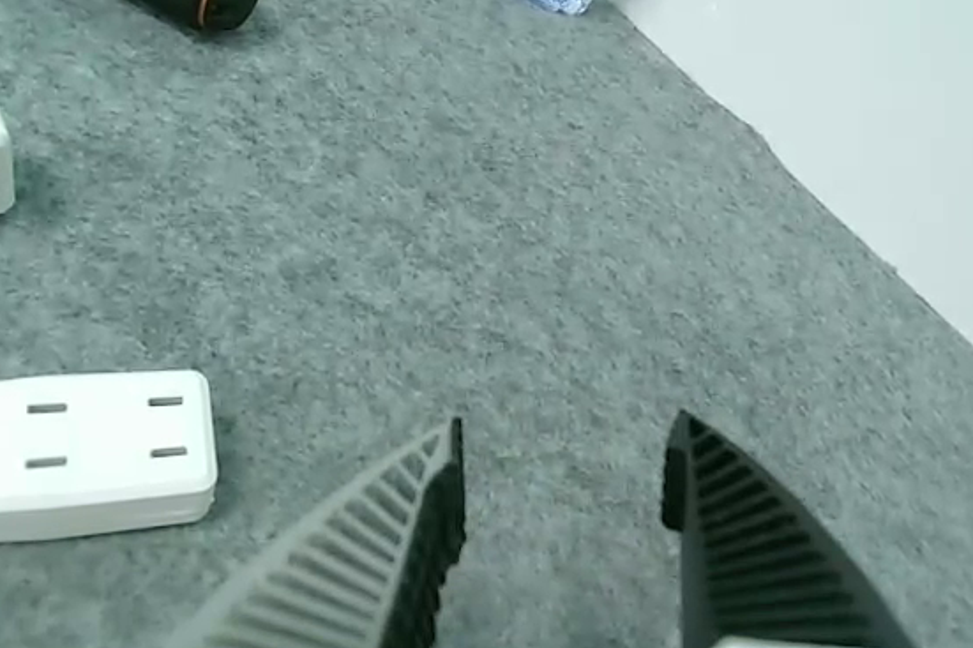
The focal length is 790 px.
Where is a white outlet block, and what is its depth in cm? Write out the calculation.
Location: (92, 447)
Endpoints: (92, 372), (103, 531)
Apparent span = √((103 - 92)² + (531 - 372)²) = 159 px
Actual span ≈ 3.3 cm
Depth = focal length × actual span / apparent span = 790 × 3.3 / 159 = 16.4 cm
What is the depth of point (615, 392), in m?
0.278
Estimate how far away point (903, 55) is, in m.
0.405
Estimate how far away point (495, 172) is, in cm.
31.6
